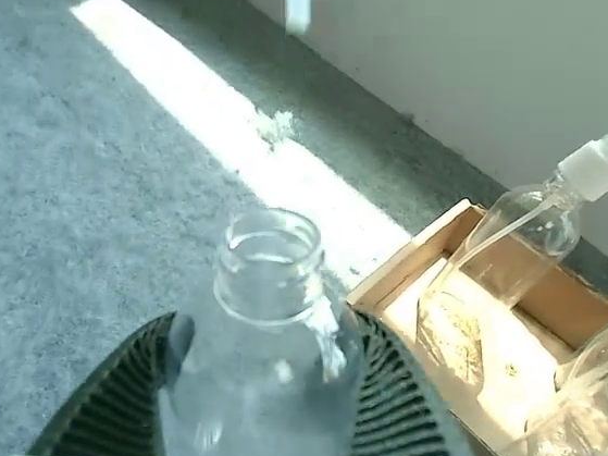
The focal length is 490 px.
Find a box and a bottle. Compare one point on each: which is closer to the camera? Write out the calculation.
Box: pixel (562, 312), depth: about 30.4 cm
Bottle: pixel (528, 231), depth: about 23.5 cm
Compare the depths: 23.5 < 30.4
Answer: bottle
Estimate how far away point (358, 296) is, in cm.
22.3
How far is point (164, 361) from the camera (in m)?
0.11
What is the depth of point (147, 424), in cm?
8.9
